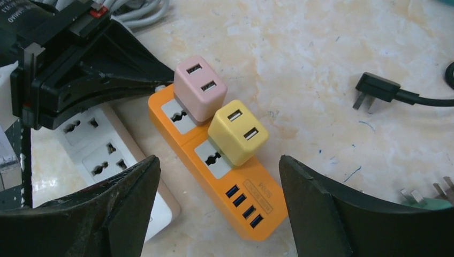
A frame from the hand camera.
(1) In the approach direction, what's the distance between the fingertips and the plug near <199, 87> (centimeters)?
Solution: It's 5.5 cm.
(2) how far away is the orange plastic power strip near <256, 217> from the camera in this shot
Use centimeters.
Solution: I'd say 19.5 cm.
(3) Please report the left/right offset of the plug near <199, 87> from the gripper. Use centimeters.
Solution: 1.6 cm to the left or so.
(4) Would you need to slide right to line up with the white plastic power strip near <93, 136>?
Solution: no
(5) What forward advance puts the fingertips level with the white plastic power strip near <93, 136> (centimeters)?
Solution: Around 5.4 cm forward.
